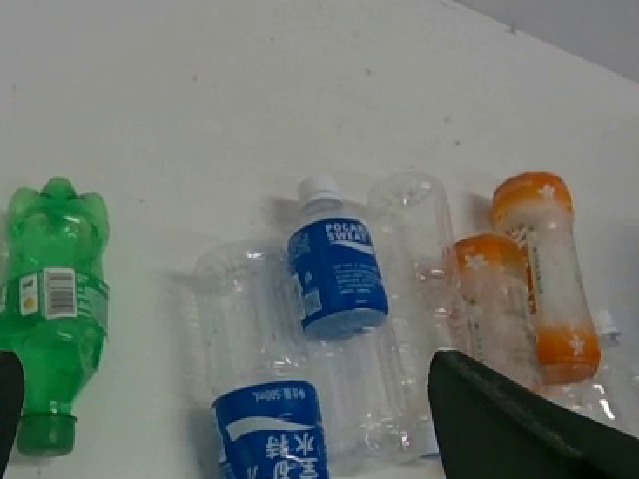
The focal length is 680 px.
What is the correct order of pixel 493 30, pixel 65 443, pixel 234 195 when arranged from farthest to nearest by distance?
pixel 493 30
pixel 234 195
pixel 65 443

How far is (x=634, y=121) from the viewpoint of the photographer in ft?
2.69

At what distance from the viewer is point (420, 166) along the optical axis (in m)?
0.62

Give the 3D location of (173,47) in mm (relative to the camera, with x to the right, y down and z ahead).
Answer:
(-120, -155, 556)

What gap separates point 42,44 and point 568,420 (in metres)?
0.50

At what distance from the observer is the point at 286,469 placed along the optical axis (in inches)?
14.40

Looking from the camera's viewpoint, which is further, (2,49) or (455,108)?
(455,108)

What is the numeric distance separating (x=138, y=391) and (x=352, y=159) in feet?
0.91

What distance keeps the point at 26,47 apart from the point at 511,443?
489 millimetres

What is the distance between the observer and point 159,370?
422mm

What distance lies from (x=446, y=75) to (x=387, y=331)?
0.30m

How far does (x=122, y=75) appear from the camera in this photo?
1.704 feet

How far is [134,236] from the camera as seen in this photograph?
1.507ft

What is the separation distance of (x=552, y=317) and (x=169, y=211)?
11.77 inches

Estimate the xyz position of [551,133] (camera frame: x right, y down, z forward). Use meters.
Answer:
(0.237, -0.108, 0.736)

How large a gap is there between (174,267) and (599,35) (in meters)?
0.60

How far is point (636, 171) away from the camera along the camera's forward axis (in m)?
0.77

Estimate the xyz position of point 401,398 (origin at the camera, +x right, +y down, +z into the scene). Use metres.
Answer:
(0.059, 0.115, 0.495)

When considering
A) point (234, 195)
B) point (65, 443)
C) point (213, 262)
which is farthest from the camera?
point (234, 195)

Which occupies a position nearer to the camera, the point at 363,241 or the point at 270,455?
the point at 270,455

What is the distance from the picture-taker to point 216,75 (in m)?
0.56

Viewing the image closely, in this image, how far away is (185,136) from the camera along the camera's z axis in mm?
520

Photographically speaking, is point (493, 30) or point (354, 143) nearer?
point (354, 143)
